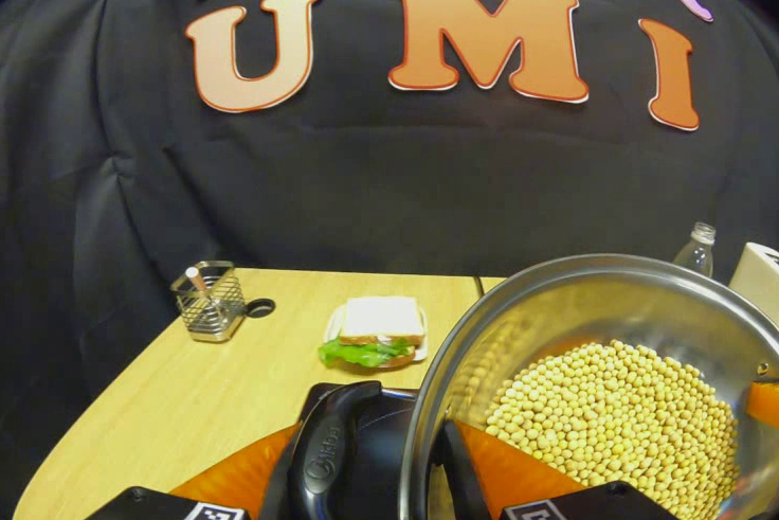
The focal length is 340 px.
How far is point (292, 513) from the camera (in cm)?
8.3
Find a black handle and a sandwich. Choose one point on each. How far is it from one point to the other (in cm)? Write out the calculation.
Black handle: at (324, 442), depth ≈ 11.5 cm
Sandwich: at (381, 336), depth ≈ 41.5 cm
Gap in the image plane ≈ 3.8 cm
Depth gap = 41.5 - 11.5 = 30.0 cm
Distance = √(gap in the image plane² + depth gap²) = √(3.8² + 30.0²) = 30.2 cm
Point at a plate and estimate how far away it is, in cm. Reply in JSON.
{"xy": [423, 346], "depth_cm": 43.0}
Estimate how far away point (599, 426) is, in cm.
15.5
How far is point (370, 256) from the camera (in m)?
0.704
